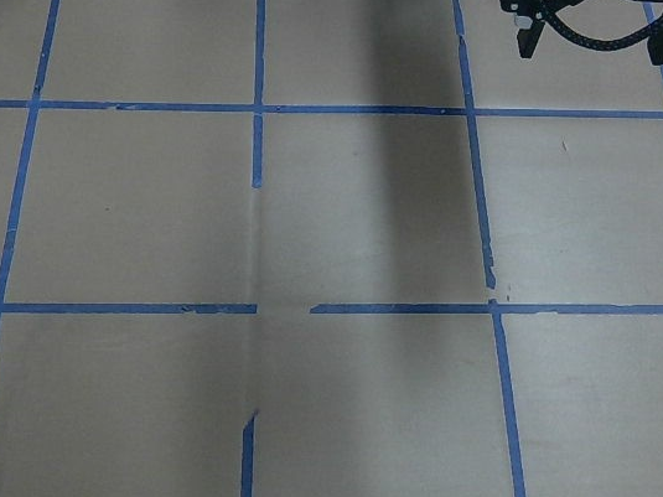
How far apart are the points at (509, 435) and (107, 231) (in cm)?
44.6
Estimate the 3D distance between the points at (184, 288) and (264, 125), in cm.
20.7
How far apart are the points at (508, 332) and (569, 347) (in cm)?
5.9
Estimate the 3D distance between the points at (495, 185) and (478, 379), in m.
0.219
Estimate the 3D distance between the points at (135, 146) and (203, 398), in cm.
29.0
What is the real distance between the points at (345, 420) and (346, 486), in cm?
5.8
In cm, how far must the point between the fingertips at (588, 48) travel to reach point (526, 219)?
34.0
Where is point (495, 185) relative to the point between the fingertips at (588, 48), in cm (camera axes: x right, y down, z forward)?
0.2, 9.7, 33.7
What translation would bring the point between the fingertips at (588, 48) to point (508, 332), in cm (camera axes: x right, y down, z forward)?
-0.1, 24.2, 25.4
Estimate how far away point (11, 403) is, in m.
0.797
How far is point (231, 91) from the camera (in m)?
0.984
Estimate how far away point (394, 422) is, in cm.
80.2
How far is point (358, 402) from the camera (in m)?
0.806
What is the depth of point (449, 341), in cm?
84.1
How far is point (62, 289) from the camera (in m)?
0.853
